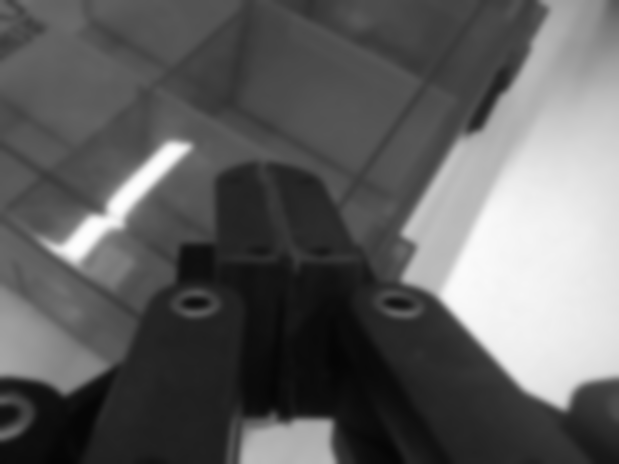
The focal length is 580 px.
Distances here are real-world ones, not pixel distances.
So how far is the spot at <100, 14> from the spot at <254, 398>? About 0.159 metres
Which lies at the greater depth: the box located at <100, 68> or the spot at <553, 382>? The spot at <553, 382>
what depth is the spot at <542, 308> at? About 0.185 metres
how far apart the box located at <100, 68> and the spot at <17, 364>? About 0.075 metres
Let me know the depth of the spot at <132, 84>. About 0.135 metres
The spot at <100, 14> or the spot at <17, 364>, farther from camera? The spot at <100, 14>
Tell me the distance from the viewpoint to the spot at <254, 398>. About 0.087 metres
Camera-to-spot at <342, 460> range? About 0.086 metres
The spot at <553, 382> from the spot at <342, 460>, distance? About 0.106 metres
